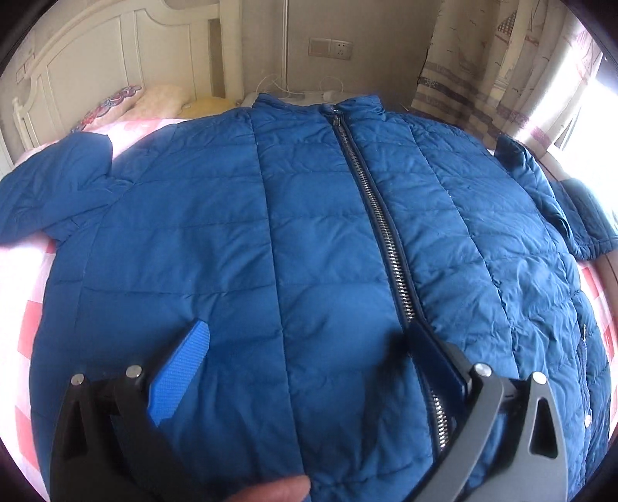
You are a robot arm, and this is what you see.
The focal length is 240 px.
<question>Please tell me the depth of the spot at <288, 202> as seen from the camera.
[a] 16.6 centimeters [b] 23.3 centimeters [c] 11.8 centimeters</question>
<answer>a</answer>
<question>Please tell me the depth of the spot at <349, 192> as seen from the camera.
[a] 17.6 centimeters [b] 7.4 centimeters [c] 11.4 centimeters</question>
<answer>a</answer>
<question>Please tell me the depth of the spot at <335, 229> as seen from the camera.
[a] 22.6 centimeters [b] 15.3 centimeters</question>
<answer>b</answer>
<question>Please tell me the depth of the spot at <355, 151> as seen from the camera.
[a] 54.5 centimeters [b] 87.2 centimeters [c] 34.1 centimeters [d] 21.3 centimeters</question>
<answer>d</answer>
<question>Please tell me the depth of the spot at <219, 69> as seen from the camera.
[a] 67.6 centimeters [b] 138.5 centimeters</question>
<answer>a</answer>
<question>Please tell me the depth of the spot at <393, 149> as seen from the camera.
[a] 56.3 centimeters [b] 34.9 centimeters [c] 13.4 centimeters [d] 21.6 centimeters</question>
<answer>d</answer>
